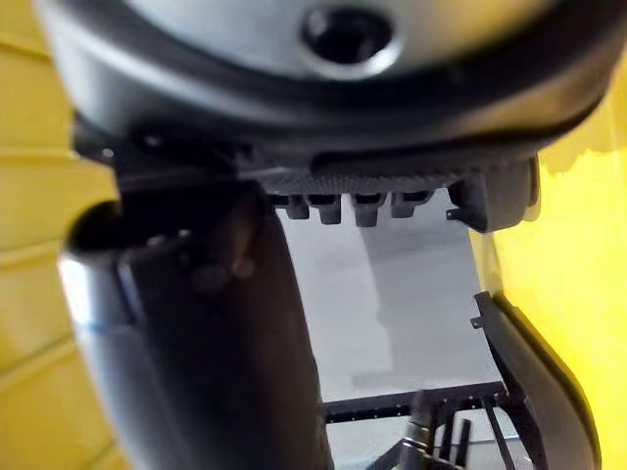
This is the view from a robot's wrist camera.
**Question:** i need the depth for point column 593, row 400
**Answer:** Approx. 9.9 centimeters.

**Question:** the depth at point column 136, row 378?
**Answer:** Approx. 4.6 centimeters.

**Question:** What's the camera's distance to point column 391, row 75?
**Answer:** Approx. 4.8 centimeters.

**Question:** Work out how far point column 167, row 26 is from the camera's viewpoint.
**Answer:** Approx. 7.0 centimeters.

